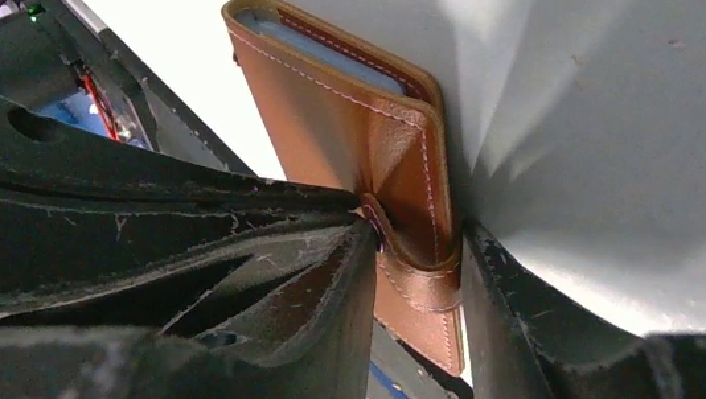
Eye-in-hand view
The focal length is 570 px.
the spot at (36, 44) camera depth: 383 mm
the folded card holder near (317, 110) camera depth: 140 mm
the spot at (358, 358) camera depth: 102 mm
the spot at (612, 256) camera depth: 109 mm
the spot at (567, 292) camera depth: 129 mm
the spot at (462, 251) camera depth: 136 mm
